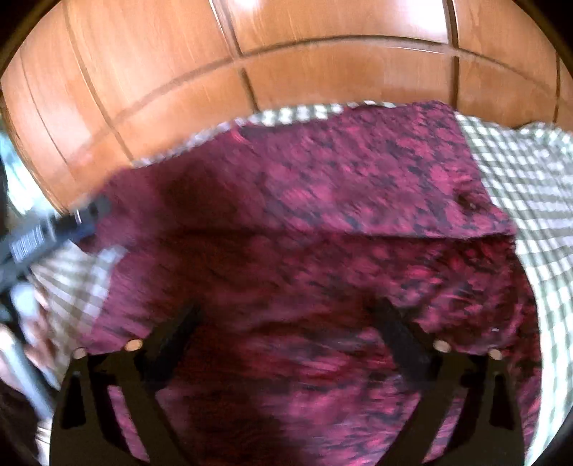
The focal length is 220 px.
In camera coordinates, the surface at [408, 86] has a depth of 26 cm.
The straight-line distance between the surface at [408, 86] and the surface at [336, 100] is 14 cm.
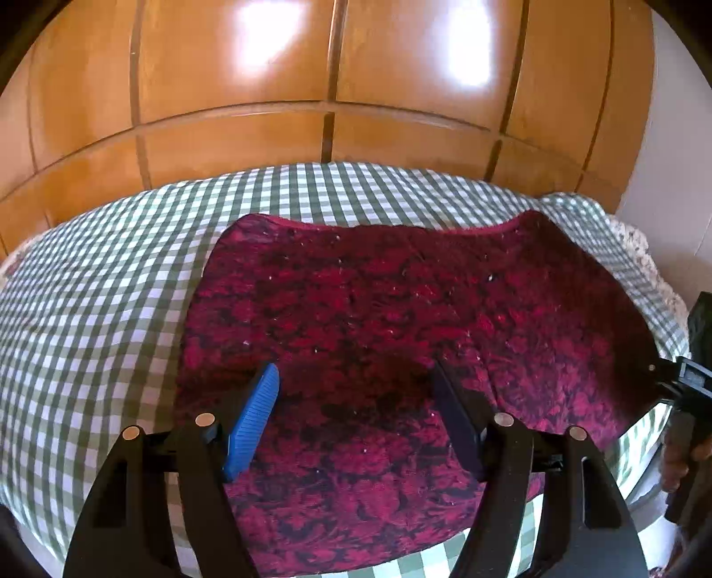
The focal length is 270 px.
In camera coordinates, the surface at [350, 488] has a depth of 9 cm.
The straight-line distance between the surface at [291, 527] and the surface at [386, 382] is 8 cm.
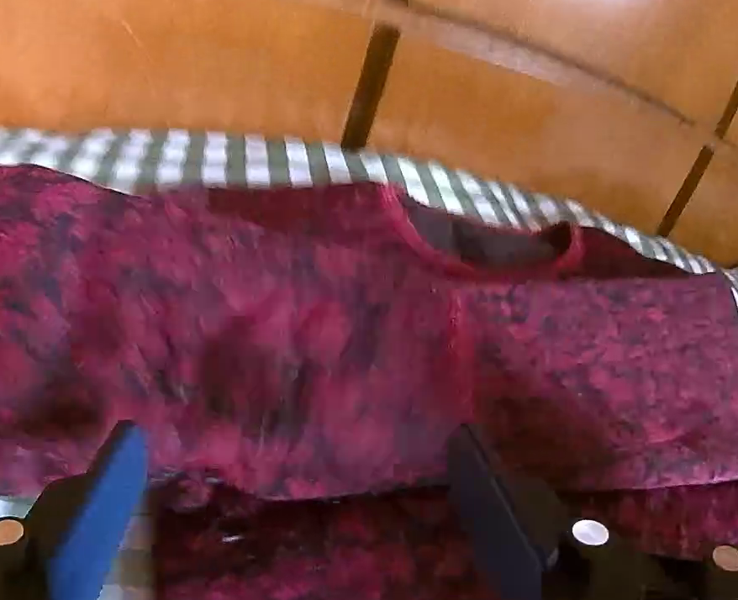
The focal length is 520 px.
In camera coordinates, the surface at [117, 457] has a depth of 9 cm.
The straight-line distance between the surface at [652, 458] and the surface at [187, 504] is 22 cm.
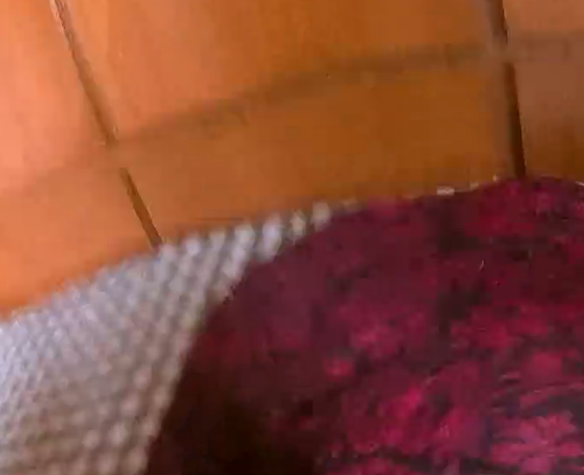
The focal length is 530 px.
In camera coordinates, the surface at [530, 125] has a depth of 45 cm.
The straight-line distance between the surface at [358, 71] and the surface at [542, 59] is 16 cm.
